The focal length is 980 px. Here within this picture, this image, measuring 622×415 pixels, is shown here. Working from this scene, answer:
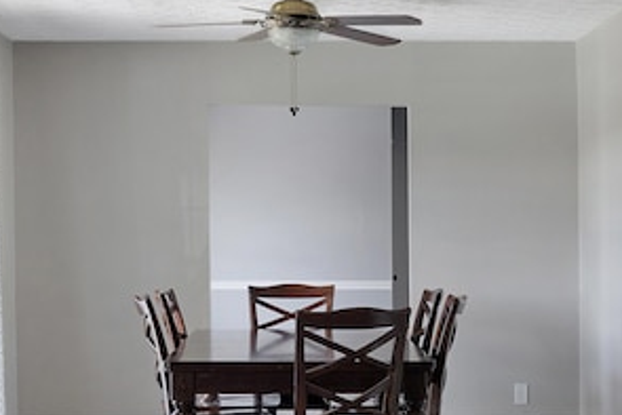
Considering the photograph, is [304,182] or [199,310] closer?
[199,310]

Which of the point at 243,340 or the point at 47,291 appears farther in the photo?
the point at 47,291

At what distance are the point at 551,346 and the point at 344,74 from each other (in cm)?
214

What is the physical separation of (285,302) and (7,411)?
251 centimetres

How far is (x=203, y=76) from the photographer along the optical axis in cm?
615

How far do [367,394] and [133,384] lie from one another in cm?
290

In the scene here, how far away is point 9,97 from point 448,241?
2.86 m

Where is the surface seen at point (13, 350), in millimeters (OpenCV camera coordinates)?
(-1841, 890, 6047)

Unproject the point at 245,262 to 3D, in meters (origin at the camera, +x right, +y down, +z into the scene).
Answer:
(-0.55, 0.47, 8.25)

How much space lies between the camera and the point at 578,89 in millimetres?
6108

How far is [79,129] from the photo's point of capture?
615 cm

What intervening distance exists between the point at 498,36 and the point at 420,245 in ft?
4.47

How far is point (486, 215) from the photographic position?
612cm

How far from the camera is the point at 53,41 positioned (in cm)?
612

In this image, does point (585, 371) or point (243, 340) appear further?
point (585, 371)

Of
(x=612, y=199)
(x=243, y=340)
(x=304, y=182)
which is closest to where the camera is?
(x=243, y=340)

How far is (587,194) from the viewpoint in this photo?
593 centimetres

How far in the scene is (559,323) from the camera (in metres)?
6.09

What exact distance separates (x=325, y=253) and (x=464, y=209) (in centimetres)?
233

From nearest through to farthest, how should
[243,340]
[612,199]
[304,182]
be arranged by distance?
[243,340]
[612,199]
[304,182]

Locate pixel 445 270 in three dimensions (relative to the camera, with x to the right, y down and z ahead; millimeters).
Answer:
(846, 398, 6104)

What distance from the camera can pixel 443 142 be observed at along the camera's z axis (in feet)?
20.2

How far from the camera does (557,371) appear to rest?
608 centimetres
